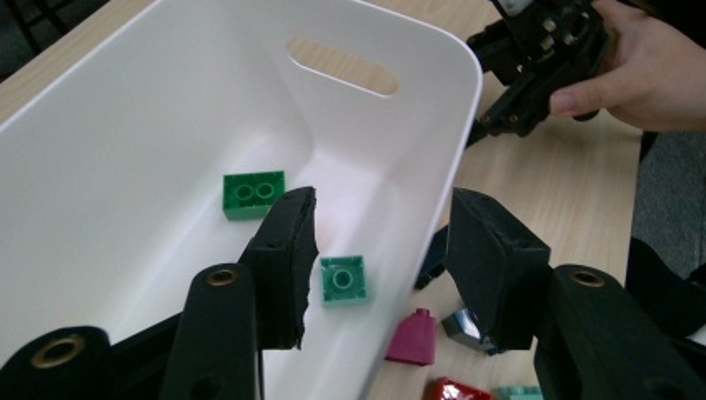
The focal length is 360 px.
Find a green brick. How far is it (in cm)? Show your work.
Location: (253, 194)
Opposite edges: (253, 174), (253, 219)
Size in pixels = 219 - 174 = 45 px
Real size ~ 3.6 cm
Distance = focal length * real size / size in pixels = 360 * 3.6 / 45 = 28.8 cm
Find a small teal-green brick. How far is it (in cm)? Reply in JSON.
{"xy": [345, 279], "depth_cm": 25.5}
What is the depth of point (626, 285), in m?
0.342
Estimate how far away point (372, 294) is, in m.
0.266
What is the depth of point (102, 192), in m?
0.214
